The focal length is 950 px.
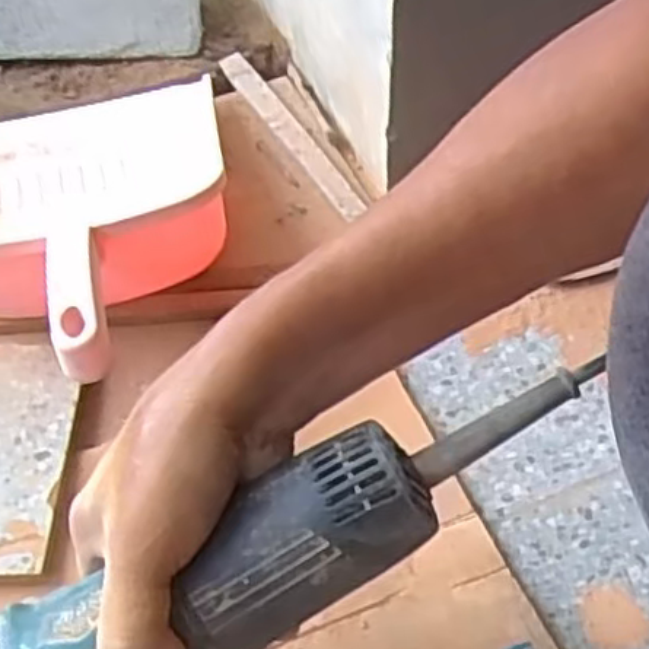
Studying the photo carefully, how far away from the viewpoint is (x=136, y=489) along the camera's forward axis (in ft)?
1.17

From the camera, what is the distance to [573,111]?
1.185 ft

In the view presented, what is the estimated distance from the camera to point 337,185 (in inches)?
26.92

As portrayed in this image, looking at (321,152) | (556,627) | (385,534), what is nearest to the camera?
(385,534)

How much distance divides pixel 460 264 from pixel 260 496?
12.0cm

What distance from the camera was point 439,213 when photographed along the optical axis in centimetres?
37.0

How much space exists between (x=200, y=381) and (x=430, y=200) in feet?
0.37

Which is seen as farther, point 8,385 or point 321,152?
point 321,152

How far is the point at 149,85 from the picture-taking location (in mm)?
757

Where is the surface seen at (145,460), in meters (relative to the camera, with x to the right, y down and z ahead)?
(-0.068, 0.051, 0.359)

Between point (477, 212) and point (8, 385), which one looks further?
point (8, 385)

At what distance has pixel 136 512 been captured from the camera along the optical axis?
35.2 cm

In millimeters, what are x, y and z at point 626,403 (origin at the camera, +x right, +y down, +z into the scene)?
(64, 17, 201)

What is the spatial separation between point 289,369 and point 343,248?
0.05 metres

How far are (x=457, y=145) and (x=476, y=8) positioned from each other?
0.26 metres

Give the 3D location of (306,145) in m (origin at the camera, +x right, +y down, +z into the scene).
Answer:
(-0.013, -0.131, 0.707)

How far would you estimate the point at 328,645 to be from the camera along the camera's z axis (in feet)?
1.57

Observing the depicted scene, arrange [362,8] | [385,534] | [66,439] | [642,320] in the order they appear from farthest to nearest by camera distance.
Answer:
[362,8], [66,439], [385,534], [642,320]

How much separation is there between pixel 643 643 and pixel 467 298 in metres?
0.23

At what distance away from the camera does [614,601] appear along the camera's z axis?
1.632ft

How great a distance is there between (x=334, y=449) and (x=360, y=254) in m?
0.08

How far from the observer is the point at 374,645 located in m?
0.48
